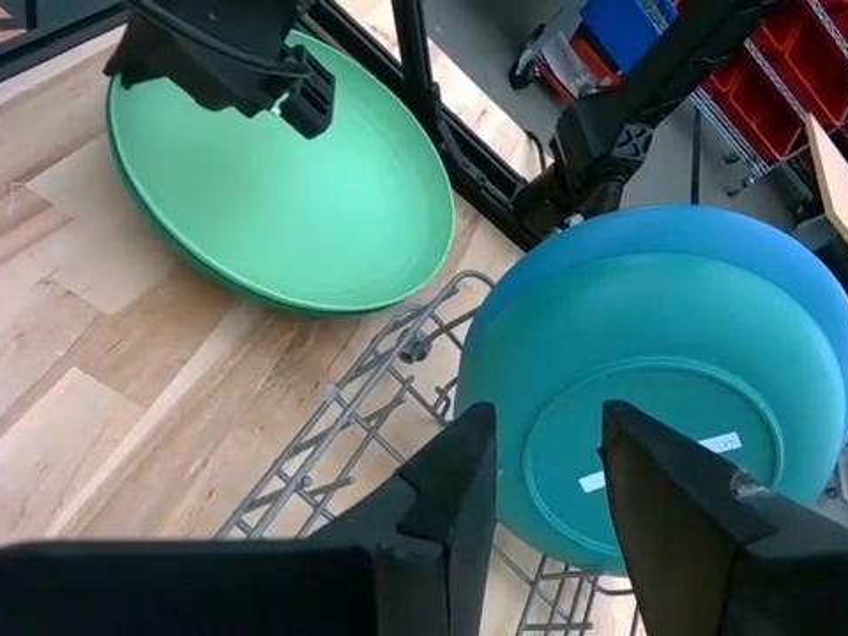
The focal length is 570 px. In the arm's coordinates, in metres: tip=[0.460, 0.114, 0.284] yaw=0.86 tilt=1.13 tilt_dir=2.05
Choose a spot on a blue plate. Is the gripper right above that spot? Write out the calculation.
Blue plate: pixel (772, 265)
Going straight down, the gripper lands at: (170, 618)
Error right in the image: about 0.179 m
Error up in the image: about 0.149 m
Image right, in the arm's axes = (cos(yaw), sin(yaw)) = (cos(0.86), sin(0.86)) = (0.652, 0.758)
Image up, in the arm's axes = (-sin(yaw), cos(yaw)) = (-0.758, 0.652)
Move = error right * image right + error up * image up = 0.179 * (0.652, 0.758) + 0.149 * (-0.758, 0.652) = (0.004, 0.233) m
New position = tip + move = (0.460, 0.114) + (0.004, 0.233) = (0.464, 0.347) m
Distance to move = sqrt(0.004^2 + 0.233^2) = 0.233 m
Lined up (within 0.02 m)? 0.233 >= 0.02, so no
